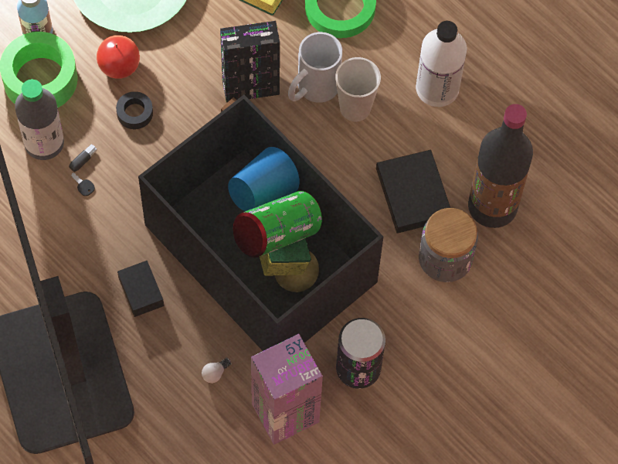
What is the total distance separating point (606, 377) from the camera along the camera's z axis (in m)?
2.884

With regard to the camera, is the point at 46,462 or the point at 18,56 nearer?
the point at 46,462

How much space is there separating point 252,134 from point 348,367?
39.4cm

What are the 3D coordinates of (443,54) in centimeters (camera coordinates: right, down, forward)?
(19.9, -26.3, 293.1)

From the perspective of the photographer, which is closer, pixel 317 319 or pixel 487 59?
pixel 317 319

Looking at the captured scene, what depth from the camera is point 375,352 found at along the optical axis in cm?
276.3

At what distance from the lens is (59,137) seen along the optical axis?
9.780ft

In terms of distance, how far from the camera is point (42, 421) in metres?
2.829

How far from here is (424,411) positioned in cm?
285.7

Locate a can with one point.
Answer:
(277, 223)

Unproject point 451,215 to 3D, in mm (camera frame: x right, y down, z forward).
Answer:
(208, -24, 2873)

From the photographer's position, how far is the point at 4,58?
3.025 meters

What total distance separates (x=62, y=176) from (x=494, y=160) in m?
0.668

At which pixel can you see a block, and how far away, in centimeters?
[140, 288], 289.7 centimeters

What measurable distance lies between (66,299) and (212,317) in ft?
0.710

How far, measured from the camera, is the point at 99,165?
300.8cm

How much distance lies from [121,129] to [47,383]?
1.402ft

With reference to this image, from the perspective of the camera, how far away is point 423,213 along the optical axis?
296.1 centimetres
